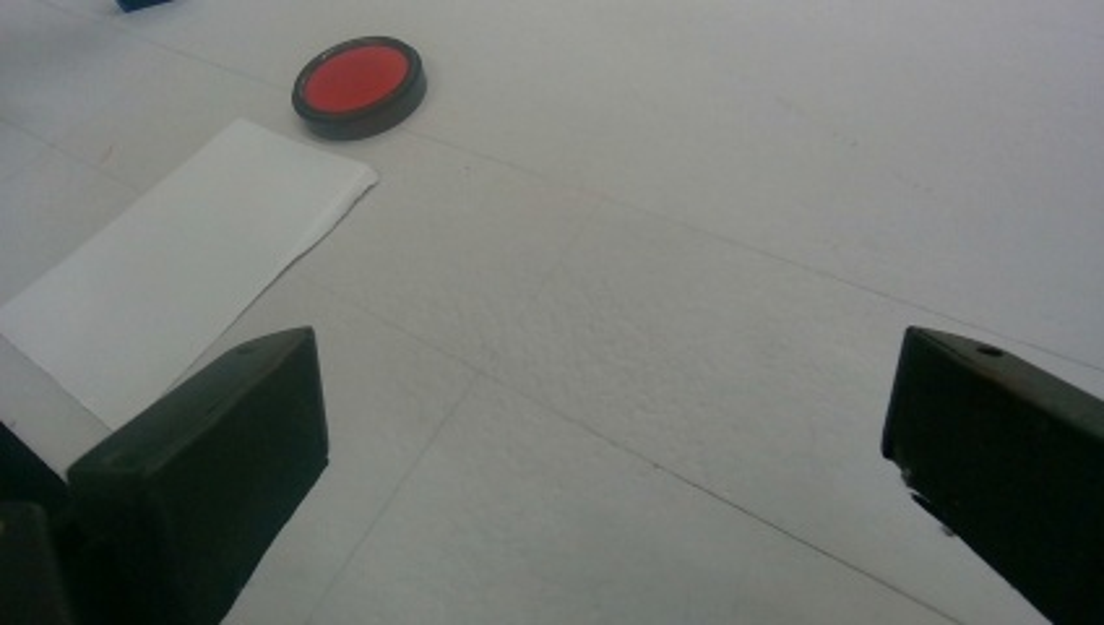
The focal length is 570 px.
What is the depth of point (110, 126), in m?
0.318
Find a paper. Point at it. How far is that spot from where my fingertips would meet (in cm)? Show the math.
Where the fingertips would meet: at (595, 344), depth ≈ 11.2 cm
Paper: at (115, 319), depth ≈ 24.1 cm
Forward = object depth − fingertip depth = 24.1 − 11.2 = 12.9 cm
Right of the fingertips ≈ -19.5 cm
Down from the fingertips ≈ -0.3 cm
Total distance = √(forward² + right² + down²) = √(12.9² + (-19.5)² + (-0.3)²) = 23.4 cm
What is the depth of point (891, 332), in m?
0.191
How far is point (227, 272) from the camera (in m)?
0.246
